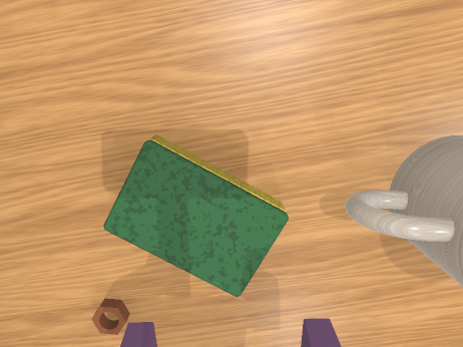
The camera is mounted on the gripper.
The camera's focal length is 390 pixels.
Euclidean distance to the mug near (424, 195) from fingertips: 5.2 inches
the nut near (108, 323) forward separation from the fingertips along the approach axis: 4.1 inches
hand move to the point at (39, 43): 4.0 inches left, 2.3 inches up and 5.9 inches forward
